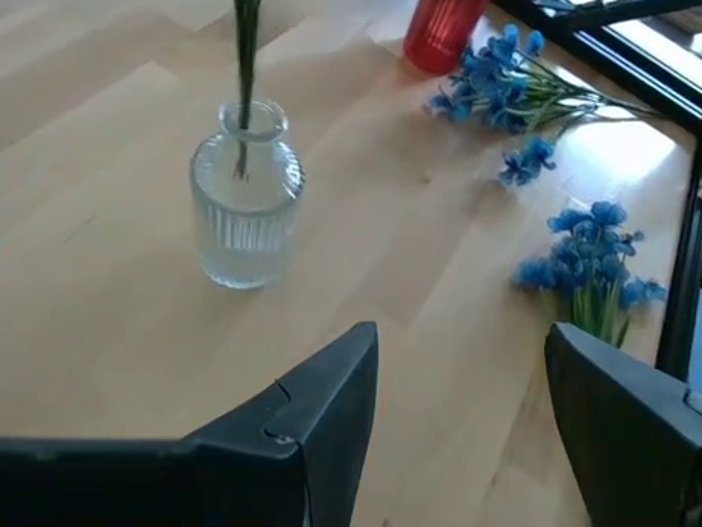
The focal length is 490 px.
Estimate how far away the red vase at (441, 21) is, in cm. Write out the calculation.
Actual size ≈ 5.7 cm
Edge pixels: (415, 12), (472, 32)
Size in the image = sqrt((472 - 415)^2 + (32 - 12)^2) = 60 px
Distance from the camera = focal length * actual size / size in the image = 490 * 5.7 / 60 = 46.5 cm
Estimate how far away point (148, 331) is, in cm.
28.7
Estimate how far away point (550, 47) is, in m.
0.590
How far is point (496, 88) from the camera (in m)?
0.473
